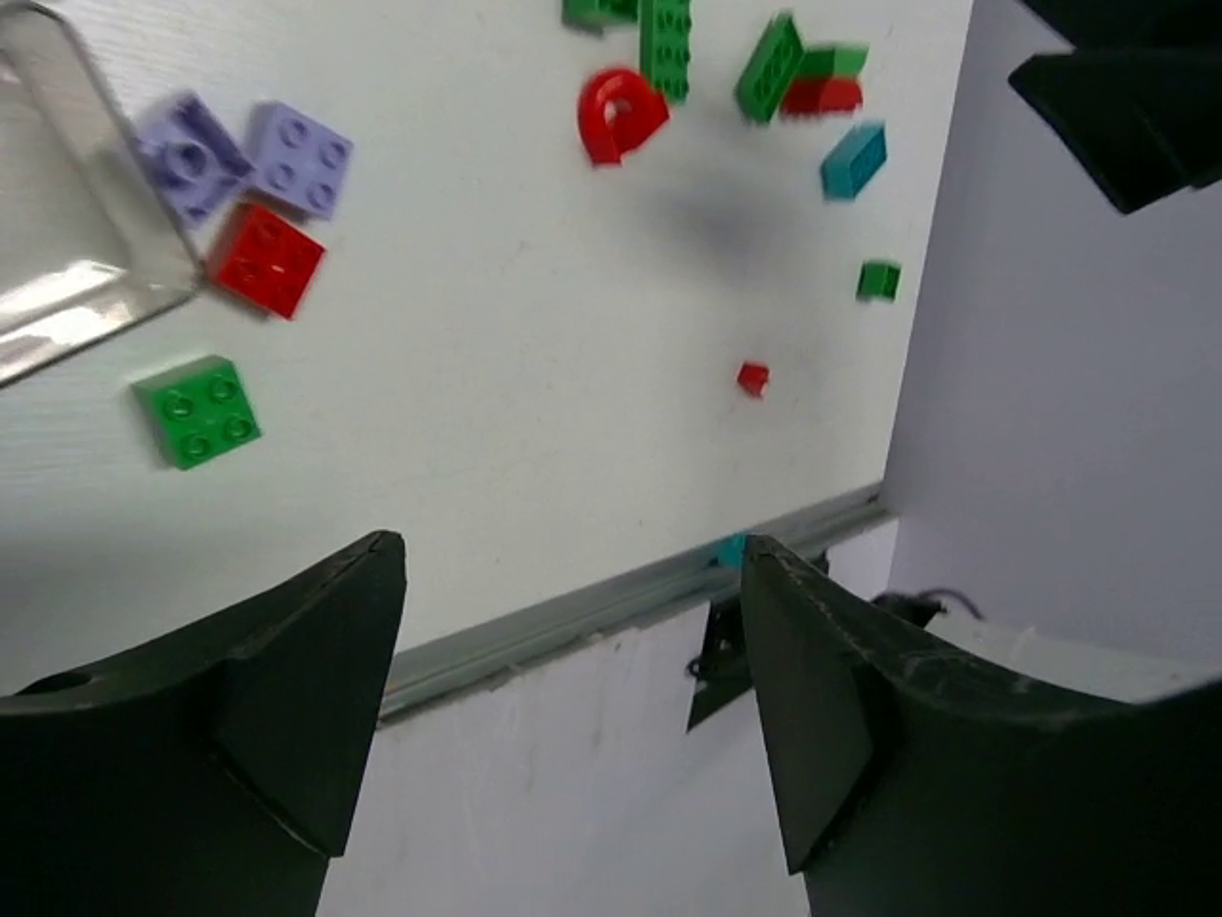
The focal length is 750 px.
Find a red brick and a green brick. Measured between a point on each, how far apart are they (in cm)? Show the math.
Red brick: pixel (268, 258), depth: about 27.3 cm
Green brick: pixel (195, 411), depth: about 26.9 cm
Difference across the image: about 6.1 cm
Depth difference = 27.3 - 26.9 = 0.4 cm
Total distance = sqrt(difference across the image^2 + depth difference^2) = sqrt(6.1^2 + 0.4^2) = 6.1 cm
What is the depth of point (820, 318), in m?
0.63
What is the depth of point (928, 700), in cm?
6.8
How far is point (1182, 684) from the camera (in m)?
0.46
